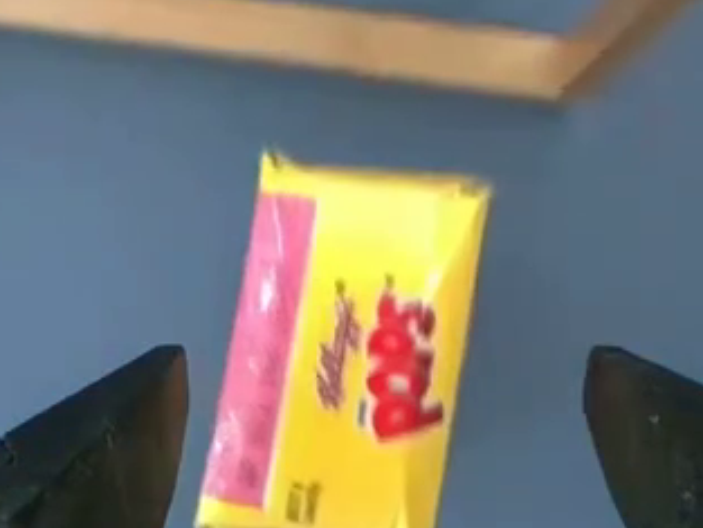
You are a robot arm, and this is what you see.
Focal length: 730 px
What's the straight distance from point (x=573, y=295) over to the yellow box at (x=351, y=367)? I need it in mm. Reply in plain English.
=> Point (x=573, y=295) and the yellow box at (x=351, y=367) sit about 168 millimeters from each other.
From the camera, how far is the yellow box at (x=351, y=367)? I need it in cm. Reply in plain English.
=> Measured from the camera, the yellow box at (x=351, y=367) is 12.3 centimeters away.
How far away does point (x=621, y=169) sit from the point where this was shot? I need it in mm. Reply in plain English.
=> In camera coordinates, point (x=621, y=169) has a depth of 268 millimeters.
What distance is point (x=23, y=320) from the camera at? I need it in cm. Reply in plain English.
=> Relative to the camera, point (x=23, y=320) sits at a depth of 24.9 centimeters.
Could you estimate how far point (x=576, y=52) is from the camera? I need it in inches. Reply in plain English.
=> Point (x=576, y=52) is at a depth of 8.9 inches.
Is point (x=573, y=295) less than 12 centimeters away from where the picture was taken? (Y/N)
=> N
